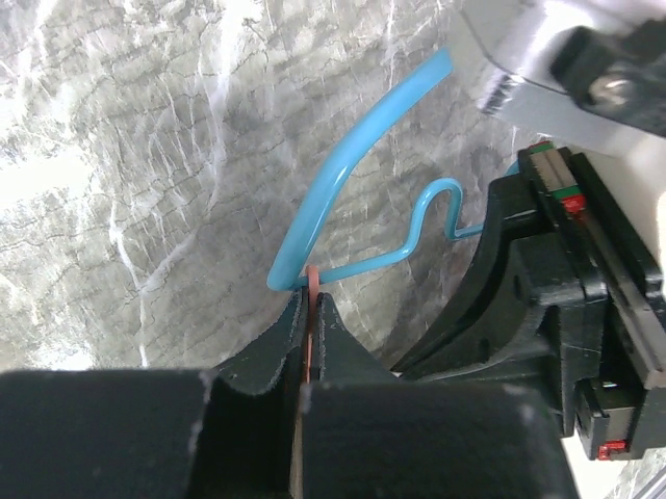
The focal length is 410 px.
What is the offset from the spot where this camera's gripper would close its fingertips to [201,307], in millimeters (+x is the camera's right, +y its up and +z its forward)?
(-46, -4, 14)

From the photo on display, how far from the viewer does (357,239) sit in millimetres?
188

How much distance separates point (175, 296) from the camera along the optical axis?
0.521 feet

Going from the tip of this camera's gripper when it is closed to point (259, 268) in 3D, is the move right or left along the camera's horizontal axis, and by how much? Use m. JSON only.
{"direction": "left", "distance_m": 0.024}

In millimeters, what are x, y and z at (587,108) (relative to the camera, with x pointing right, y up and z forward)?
(45, 25, 71)

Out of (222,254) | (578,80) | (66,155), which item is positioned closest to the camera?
(578,80)

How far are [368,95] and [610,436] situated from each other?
0.156 metres

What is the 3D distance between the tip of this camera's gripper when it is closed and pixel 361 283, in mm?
48

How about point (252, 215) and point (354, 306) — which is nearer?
point (252, 215)

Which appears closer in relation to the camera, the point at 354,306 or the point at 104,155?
the point at 104,155

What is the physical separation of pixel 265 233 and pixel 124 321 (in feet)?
0.208

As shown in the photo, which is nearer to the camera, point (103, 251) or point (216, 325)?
point (103, 251)

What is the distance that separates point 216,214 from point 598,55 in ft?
0.426

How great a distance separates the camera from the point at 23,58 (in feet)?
0.411

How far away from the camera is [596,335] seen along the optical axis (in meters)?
0.107

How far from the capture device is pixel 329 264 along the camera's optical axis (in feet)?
0.605

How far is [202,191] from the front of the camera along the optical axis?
0.155 meters

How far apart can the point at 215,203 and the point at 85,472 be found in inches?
5.37

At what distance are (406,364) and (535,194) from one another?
0.093m

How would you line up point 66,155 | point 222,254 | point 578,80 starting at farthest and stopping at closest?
point 222,254
point 66,155
point 578,80

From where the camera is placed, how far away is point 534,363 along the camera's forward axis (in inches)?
5.88

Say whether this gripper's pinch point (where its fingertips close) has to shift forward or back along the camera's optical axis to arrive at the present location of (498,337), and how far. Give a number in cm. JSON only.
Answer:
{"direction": "back", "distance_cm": 2.5}

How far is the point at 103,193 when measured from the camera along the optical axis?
0.142 m

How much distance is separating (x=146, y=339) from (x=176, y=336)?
11 mm

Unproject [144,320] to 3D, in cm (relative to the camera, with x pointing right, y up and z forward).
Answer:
(-7.2, -2.6, 15.5)

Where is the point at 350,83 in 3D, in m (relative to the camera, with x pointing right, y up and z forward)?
(0.008, 0.071, 0.172)

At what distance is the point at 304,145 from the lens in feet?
0.553
